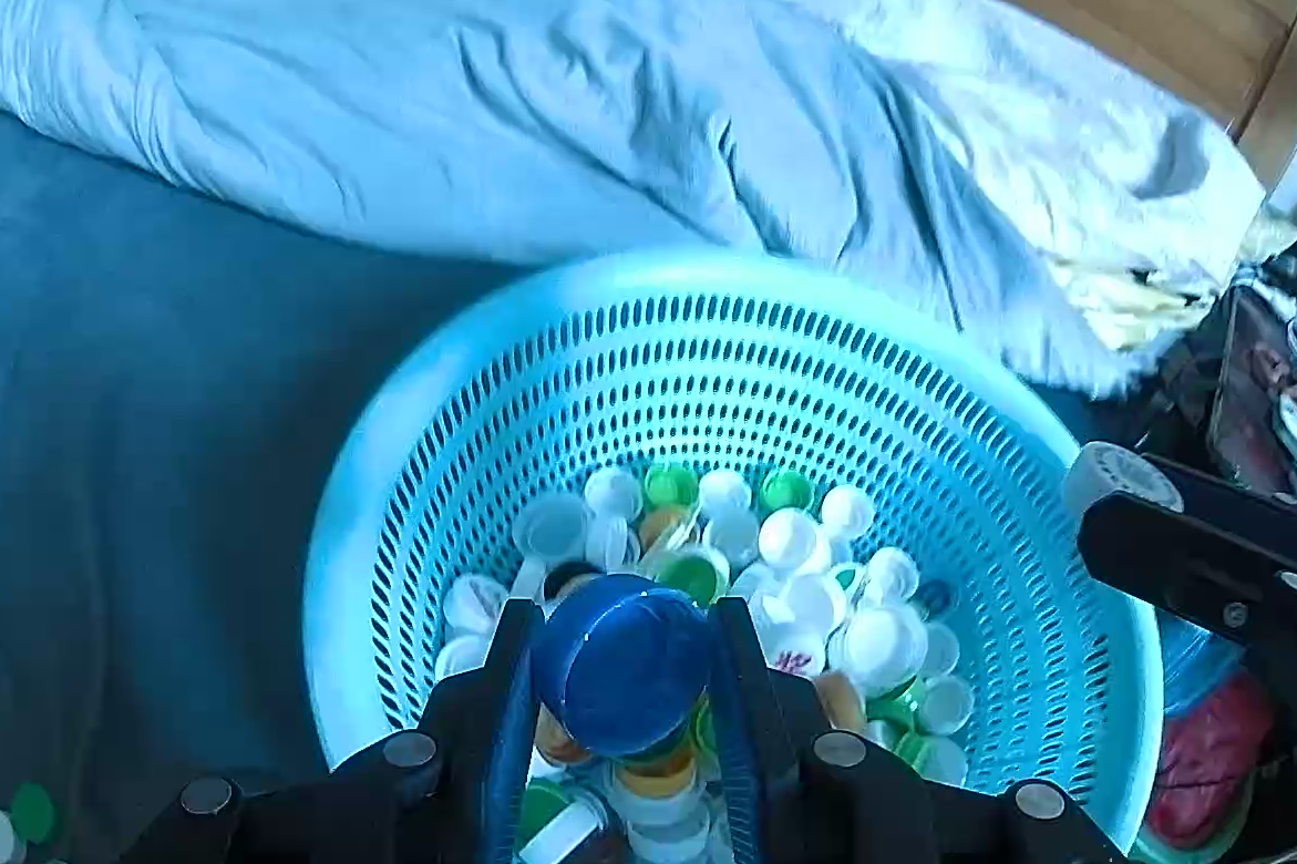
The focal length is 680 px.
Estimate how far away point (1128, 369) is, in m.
0.455
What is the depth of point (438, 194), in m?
0.468
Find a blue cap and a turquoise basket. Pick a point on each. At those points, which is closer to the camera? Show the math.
Blue cap: pixel (625, 652), depth ≈ 10.8 cm
Turquoise basket: pixel (699, 358), depth ≈ 36.2 cm
Depths: 10.8 < 36.2
Closer to the camera: blue cap
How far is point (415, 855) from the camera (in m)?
0.065
